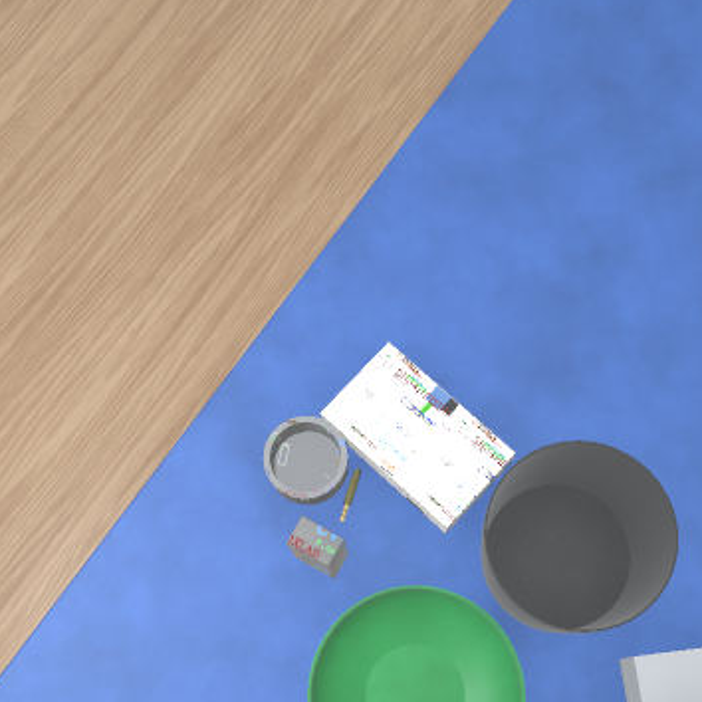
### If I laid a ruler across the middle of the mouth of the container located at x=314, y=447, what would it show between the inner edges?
5.4 cm

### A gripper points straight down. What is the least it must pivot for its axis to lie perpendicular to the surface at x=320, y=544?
1 deg

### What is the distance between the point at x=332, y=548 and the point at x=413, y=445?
11.6 cm

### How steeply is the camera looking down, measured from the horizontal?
72 deg

